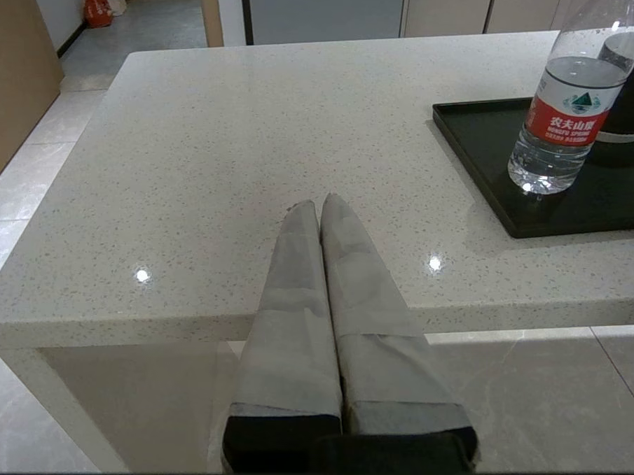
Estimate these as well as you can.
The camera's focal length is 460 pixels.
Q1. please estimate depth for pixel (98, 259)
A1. 37.9 centimeters

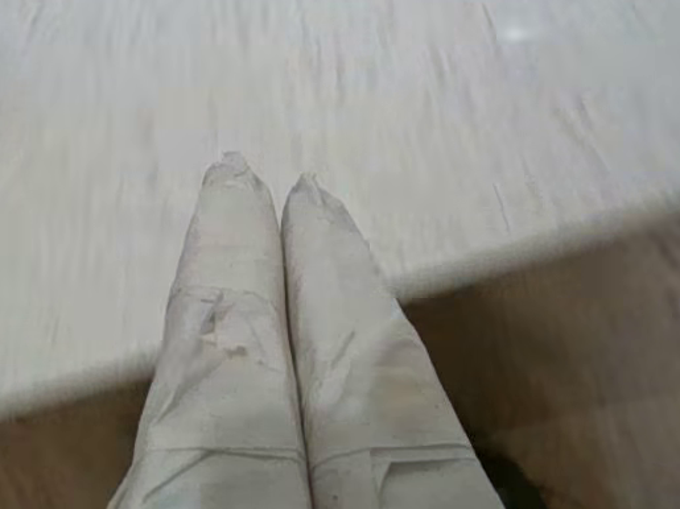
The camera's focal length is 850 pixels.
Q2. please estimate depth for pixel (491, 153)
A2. 21.3 centimeters

